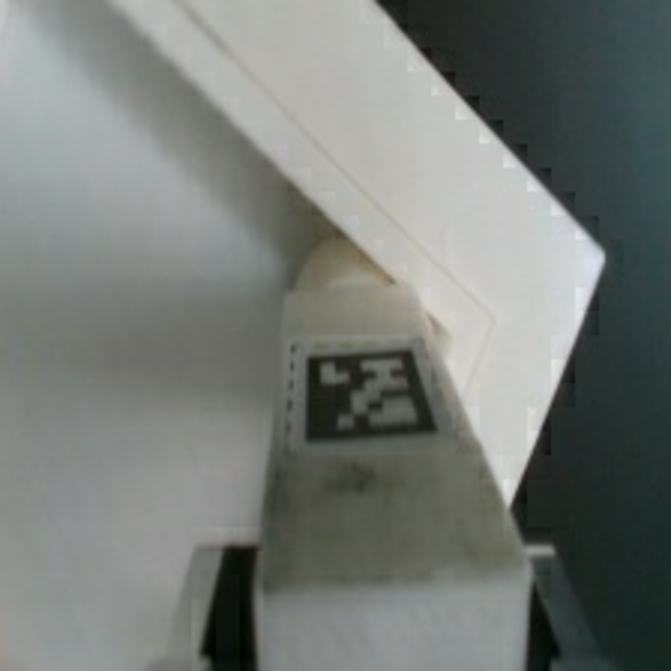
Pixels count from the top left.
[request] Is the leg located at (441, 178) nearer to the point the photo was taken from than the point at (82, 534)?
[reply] Yes.
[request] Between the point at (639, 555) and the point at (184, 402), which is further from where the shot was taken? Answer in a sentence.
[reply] Of the point at (184, 402) and the point at (639, 555), the one sitting further away is the point at (639, 555).
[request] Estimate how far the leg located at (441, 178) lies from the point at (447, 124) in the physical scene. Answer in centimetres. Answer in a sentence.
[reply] The actual distance between the point at (447, 124) and the leg located at (441, 178) is close to 0.7 centimetres.
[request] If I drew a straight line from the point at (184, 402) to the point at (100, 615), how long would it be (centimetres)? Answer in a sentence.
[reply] The real-world distance between the point at (184, 402) and the point at (100, 615) is approximately 5.2 centimetres.
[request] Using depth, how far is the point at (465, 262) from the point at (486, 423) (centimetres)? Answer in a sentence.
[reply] The direct distance between the point at (465, 262) and the point at (486, 423) works out to 2.5 centimetres.
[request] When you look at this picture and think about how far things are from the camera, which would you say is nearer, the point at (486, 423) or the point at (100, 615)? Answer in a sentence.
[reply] Comparing the point at (486, 423) with the point at (100, 615), the nearer to the camera is the point at (486, 423).
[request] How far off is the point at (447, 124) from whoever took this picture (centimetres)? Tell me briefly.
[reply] The point at (447, 124) is at a depth of 10.6 centimetres.
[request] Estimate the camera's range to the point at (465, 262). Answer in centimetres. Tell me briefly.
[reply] The scene depth at the point at (465, 262) is 11.2 centimetres.
